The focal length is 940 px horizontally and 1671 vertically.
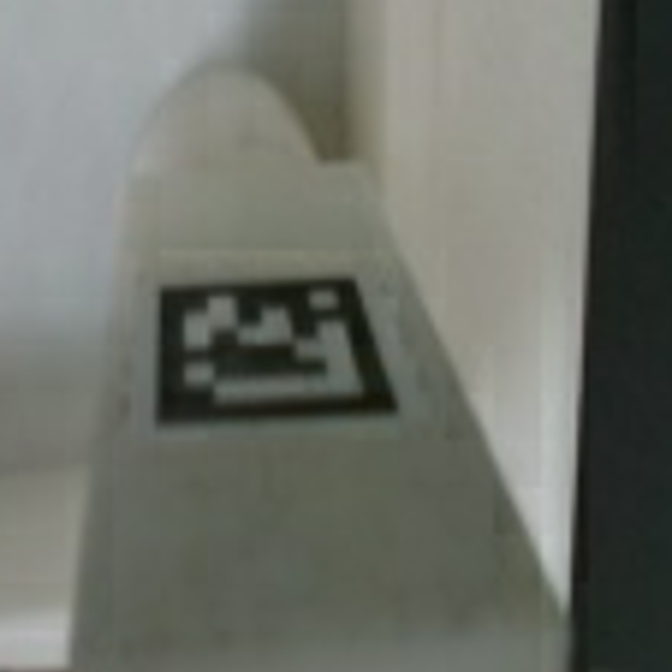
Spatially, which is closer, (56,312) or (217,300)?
(217,300)

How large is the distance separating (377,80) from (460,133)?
0.038ft

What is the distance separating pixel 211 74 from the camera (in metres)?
0.14

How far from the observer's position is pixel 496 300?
0.13 metres

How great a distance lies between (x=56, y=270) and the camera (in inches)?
5.65

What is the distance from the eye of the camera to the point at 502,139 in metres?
0.13

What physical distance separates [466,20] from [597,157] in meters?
0.05

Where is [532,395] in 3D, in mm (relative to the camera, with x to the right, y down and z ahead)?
(27, 5, 136)

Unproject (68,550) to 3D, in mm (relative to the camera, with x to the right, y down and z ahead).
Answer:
(-39, 18, 135)

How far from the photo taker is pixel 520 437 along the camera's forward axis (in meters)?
0.14

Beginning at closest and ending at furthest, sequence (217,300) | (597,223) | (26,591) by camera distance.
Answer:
(217,300)
(26,591)
(597,223)

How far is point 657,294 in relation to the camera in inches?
6.63

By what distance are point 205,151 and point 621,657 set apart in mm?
98

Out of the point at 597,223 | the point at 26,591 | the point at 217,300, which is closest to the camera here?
the point at 217,300

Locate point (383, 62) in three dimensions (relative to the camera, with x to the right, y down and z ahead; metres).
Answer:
(0.006, -0.020, 0.123)

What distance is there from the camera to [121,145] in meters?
0.14

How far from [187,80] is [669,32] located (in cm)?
7.9

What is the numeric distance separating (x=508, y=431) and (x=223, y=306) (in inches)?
2.30

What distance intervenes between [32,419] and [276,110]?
0.159 feet

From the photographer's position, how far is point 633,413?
172mm

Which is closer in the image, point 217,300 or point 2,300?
point 217,300

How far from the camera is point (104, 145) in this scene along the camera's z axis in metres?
0.14

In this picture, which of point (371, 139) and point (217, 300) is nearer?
point (217, 300)
